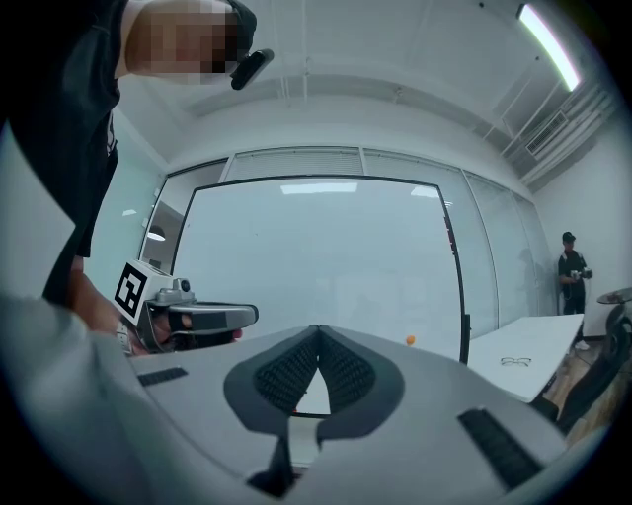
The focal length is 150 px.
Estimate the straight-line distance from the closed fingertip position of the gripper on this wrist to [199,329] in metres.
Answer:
0.14

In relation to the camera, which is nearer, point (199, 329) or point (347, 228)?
point (199, 329)

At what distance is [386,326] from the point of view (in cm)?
42.9

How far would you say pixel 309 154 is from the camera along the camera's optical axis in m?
1.11

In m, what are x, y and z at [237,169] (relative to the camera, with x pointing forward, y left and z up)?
(1.080, 0.678, 0.703)

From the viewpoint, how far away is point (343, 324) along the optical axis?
436 millimetres

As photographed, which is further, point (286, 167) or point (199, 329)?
point (286, 167)

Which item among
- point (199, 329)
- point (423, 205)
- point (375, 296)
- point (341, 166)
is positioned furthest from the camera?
point (341, 166)

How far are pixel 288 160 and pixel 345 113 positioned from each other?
92.2cm

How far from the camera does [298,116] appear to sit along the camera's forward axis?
1.24 m

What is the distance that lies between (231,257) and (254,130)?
145.4 centimetres

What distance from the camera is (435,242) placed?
0.49 metres

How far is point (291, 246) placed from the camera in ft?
1.67

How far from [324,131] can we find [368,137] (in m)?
0.41

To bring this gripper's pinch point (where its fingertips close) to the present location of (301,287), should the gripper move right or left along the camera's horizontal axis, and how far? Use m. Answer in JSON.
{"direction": "left", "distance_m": 0.044}

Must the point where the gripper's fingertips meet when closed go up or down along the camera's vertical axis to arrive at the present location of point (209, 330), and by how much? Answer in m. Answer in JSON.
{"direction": "down", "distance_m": 0.037}

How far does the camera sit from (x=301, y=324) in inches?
17.34

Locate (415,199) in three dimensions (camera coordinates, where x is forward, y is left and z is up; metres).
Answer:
(0.544, -0.411, 0.221)

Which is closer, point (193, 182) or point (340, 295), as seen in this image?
point (340, 295)

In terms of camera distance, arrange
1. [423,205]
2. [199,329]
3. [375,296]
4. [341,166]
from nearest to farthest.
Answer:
[199,329] < [375,296] < [423,205] < [341,166]

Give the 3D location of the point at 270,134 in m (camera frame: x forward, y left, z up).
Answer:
(1.156, 0.447, 1.107)

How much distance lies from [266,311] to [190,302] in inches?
12.27

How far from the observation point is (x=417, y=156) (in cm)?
107.7

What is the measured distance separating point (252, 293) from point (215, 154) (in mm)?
1463

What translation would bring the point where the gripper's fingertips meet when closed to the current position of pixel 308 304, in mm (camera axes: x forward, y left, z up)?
(351, 22, -114)

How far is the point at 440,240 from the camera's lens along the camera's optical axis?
0.49 m

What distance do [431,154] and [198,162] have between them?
227.7 centimetres
